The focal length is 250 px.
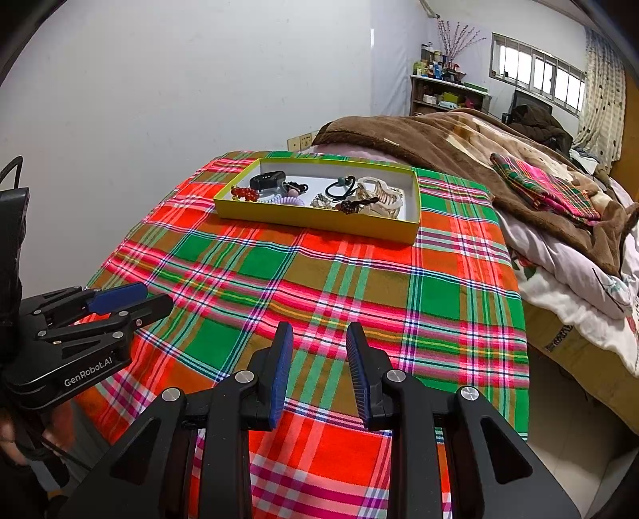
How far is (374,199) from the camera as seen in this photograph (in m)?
0.263

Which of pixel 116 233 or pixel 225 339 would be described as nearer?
pixel 225 339

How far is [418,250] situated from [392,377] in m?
0.225

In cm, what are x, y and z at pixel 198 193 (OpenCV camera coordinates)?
(-21.9, -13.6, 39.8)

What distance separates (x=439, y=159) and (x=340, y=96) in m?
1.089

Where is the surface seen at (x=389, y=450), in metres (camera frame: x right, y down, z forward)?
(0.052, 0.130, 0.135)

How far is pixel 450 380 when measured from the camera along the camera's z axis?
166 millimetres

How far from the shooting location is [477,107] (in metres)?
1.487

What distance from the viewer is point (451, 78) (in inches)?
56.71

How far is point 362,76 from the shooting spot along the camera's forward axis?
4.173 ft

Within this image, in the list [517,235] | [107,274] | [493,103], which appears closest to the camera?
[107,274]

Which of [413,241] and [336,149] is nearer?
[413,241]

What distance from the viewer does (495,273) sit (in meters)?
0.237

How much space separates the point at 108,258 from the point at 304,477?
407mm

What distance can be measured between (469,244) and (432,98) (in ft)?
7.445

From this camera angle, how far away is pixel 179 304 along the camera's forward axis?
234 mm

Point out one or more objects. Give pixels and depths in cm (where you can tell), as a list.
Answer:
- shallow yellow box (315,218): 29.2 cm
- black band (266,179)
- black hair tie (340,187)
- brown blanket (439,136): 57.9 cm
- folded plaid cloth (543,183)

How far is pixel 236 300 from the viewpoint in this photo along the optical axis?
0.777ft
